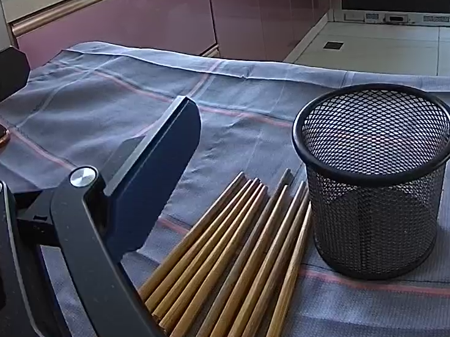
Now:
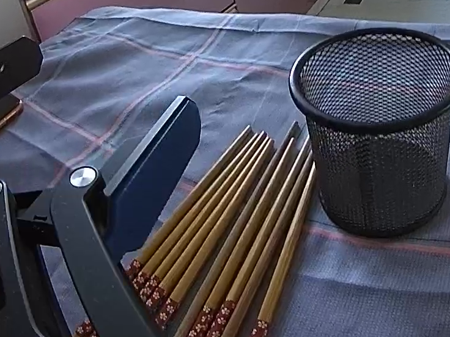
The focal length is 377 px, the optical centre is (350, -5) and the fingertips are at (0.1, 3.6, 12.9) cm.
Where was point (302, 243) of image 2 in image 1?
[299, 286]
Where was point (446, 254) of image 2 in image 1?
[439, 294]
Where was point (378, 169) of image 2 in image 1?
[375, 217]
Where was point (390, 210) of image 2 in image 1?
[386, 255]
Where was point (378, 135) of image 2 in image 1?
[377, 187]
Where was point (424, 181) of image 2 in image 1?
[417, 228]
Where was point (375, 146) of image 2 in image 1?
[376, 197]
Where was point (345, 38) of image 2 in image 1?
[343, 93]
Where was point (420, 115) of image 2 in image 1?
[415, 168]
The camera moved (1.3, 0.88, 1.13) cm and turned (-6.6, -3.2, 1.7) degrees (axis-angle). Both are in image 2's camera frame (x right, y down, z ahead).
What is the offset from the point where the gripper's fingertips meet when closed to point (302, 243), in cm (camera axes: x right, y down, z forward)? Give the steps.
In image 1: (299, 286)
Lens distortion: large, but it has little effect on this depth
Without the rotation = (299, 286) rotated by (6.6, 3.2, -1.7) degrees = (331, 222)
Parallax in x = 331 − 302 = 29 px
Pixels from centre = 331 − 350 = -19 px
Depth = (focal length × move right − pixels from centre × move ahead) ÷ parallax = (377 × 1.3 − (-19) × 1.13) ÷ 29 = (490.1 − (-21.47)) ÷ 29 = 511.57 ÷ 29 = 17.6 cm
Right of the camera ≈ -2.7 cm
Down from the camera ≈ 13.9 cm
From the fingertips = (right, down, depth) − fingertips = (-2.7, 13.9, 17.6) − (0.1, 3.6, 12.9) = (-2.8, 10.3, 4.7) cm
Between the fingers? no
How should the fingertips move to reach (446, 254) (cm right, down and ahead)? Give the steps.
In image 1: (439, 294)
Lens distortion: too large to triangulate
Estimated depth ≈ 16.8 cm
Right of the camera ≈ 5.3 cm
Down from the camera ≈ 14.4 cm
From the fingertips = (right, down, depth) − fingertips = (5.3, 14.4, 16.8) − (0.1, 3.6, 12.9) = (5.2, 10.8, 3.9) cm
Between the fingers? no
